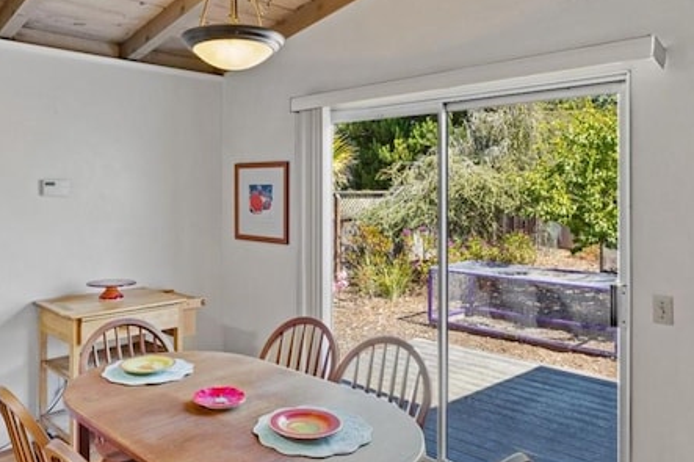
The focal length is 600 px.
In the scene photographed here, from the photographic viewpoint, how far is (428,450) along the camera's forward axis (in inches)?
128

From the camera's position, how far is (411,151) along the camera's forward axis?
3.30 metres

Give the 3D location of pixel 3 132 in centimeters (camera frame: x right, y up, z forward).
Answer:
(-189, 54, 326)

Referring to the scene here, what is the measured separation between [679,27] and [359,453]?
1935mm

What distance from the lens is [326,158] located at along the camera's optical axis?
11.9ft

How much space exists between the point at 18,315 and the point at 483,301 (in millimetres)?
2574

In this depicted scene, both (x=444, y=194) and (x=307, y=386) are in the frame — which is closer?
(x=307, y=386)

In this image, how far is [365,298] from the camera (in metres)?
3.58

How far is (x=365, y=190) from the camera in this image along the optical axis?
3543 mm

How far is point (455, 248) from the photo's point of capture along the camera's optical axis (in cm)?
312

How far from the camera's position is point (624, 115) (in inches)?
97.8

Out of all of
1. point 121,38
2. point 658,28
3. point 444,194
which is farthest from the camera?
point 121,38

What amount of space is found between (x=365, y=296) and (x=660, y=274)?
1.65 meters

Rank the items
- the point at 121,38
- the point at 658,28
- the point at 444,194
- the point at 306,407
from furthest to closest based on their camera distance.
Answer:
1. the point at 121,38
2. the point at 444,194
3. the point at 658,28
4. the point at 306,407

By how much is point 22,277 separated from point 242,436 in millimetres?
2232

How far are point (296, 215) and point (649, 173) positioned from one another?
6.68 ft

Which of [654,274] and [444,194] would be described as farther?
[444,194]

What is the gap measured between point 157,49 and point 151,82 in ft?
0.78

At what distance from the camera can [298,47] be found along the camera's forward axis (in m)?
3.72

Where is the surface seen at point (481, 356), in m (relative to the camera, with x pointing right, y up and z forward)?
(0.68, -0.64, 3.08)

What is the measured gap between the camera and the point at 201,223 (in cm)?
419

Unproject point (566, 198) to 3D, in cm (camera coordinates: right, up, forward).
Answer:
(98, 14, 273)

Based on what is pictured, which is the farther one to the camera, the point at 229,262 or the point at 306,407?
the point at 229,262
